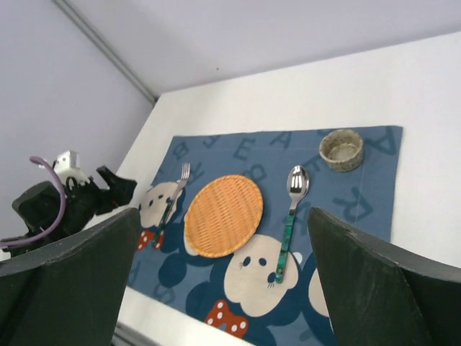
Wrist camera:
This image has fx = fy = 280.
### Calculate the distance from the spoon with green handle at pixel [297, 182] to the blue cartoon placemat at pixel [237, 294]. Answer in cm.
approx 22.2 cm

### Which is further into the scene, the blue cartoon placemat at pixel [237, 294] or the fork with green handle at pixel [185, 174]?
My answer is the fork with green handle.

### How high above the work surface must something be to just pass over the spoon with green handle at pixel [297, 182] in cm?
It reaches 2.6 cm.

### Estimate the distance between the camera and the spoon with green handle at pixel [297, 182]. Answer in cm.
Roughly 51.4 cm.

